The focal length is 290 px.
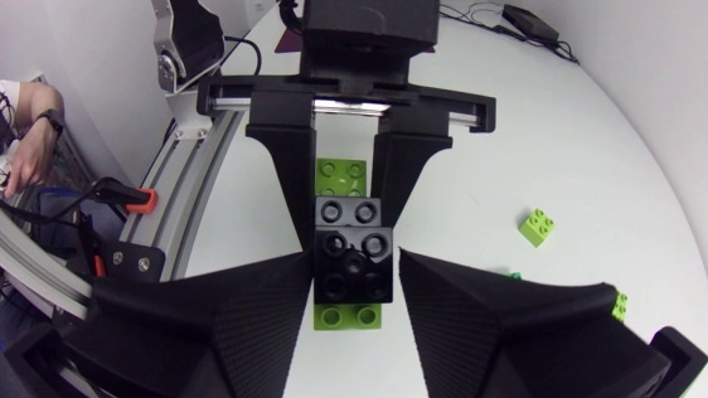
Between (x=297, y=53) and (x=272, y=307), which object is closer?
(x=272, y=307)

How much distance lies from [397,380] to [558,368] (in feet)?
0.70

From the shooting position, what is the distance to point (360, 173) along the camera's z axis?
17.9cm

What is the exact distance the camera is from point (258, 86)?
0.12 m

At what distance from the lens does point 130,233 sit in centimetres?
23.6

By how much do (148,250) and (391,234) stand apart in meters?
0.24

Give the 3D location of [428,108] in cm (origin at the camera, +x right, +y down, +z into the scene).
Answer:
(3.6, -4.3, 13.0)

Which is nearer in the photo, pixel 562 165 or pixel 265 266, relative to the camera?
pixel 265 266

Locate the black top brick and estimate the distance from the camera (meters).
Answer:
(352, 253), 0.117 meters

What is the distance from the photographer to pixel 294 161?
129 millimetres

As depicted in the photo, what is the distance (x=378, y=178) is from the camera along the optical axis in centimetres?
15.1

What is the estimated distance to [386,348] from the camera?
0.22 metres

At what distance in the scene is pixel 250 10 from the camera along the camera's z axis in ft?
7.17

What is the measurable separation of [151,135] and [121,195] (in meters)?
1.33

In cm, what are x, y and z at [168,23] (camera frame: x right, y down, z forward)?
(-20.5, -18.6, 21.9)

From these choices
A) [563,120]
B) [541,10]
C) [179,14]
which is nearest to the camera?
[179,14]

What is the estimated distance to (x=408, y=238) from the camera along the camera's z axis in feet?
0.94

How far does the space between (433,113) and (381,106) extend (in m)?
0.03
